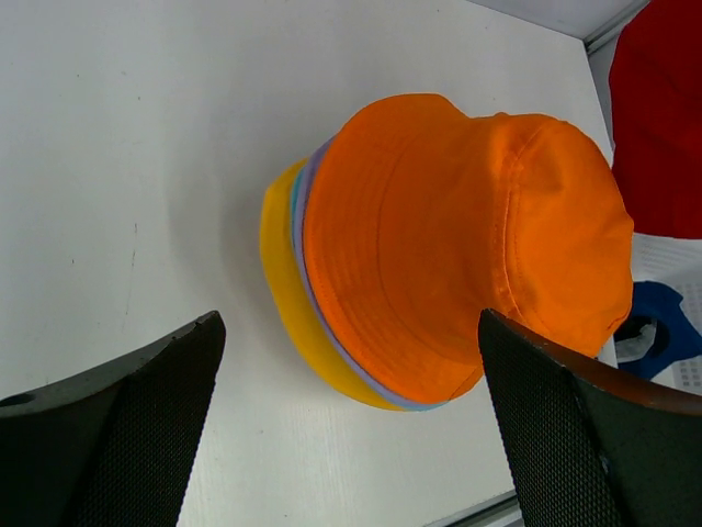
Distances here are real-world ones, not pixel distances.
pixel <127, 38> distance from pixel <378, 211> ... 13in
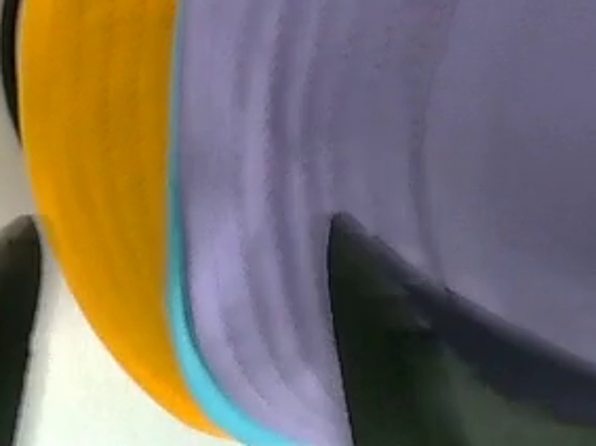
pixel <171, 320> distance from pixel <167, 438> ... 8in
